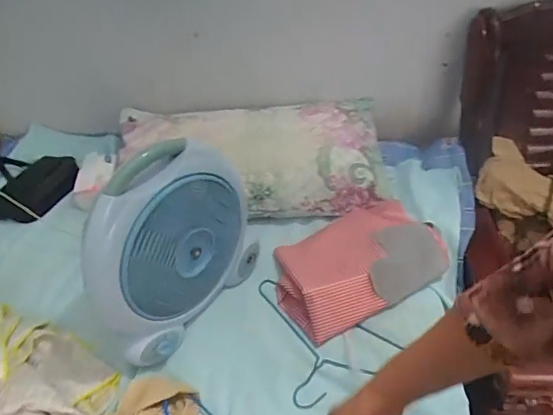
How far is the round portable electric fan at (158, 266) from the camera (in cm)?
80.1
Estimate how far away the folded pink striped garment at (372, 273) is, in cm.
94.7
